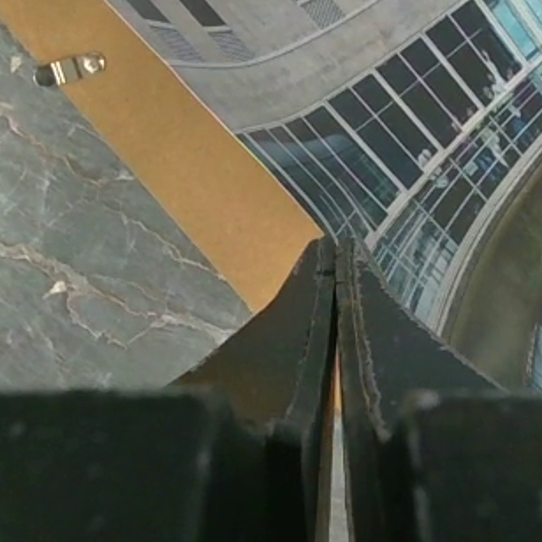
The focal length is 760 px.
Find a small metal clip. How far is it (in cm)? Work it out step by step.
Position in the image: (69, 69)
Edges: (35, 78), (105, 61)
Size in pixels = √((105 - 35)² + (78 - 61)²) = 72 px
Actual size ≈ 2.4 cm
Depth = focal length × actual size / size in pixels = 760 × 2.4 / 72 = 25.3 cm
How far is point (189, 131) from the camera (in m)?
0.278
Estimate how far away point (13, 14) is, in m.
0.255
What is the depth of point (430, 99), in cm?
30.5
